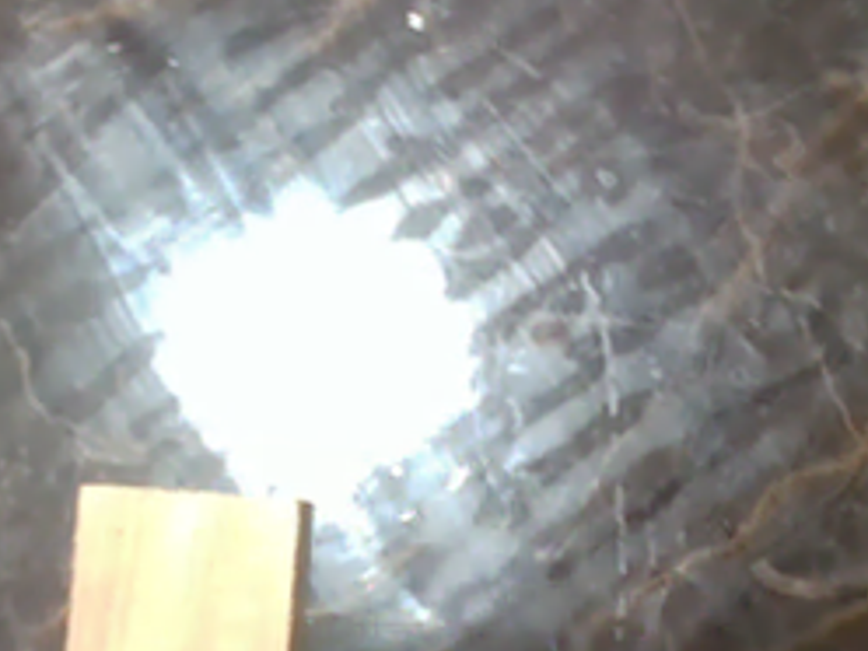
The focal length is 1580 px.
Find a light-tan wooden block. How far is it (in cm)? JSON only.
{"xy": [187, 558], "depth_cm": 20.5}
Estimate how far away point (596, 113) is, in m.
0.234
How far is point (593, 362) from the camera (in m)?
0.233
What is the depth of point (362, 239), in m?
0.235
